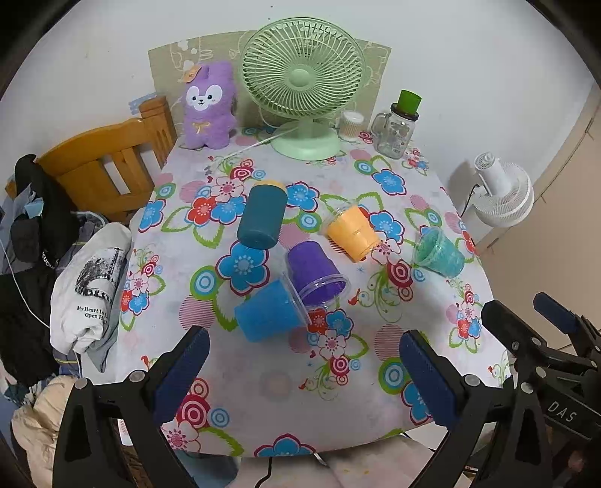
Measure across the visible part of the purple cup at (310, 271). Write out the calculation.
Actual span ≈ 9.5 cm
Edge pixels: (292, 248), (332, 300)
Apparent span = √((332 - 292)² + (300 - 248)²) = 66 px
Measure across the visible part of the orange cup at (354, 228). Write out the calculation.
Actual span ≈ 6.0 cm
Edge pixels: (337, 244), (366, 219)
Apparent span = √((366 - 337)² + (244 - 219)²) = 38 px
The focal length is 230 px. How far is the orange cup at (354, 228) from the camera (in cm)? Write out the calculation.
Depth = focal length · actual span / apparent span = 230 · 6.0 / 38 = 36.3 cm
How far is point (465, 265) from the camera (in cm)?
39.6
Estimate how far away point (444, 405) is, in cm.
6.2
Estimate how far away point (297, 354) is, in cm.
29.8
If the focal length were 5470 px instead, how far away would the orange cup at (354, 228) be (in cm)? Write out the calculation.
Depth = focal length · actual span / apparent span = 5470 · 6.0 / 38 = 863.7 cm
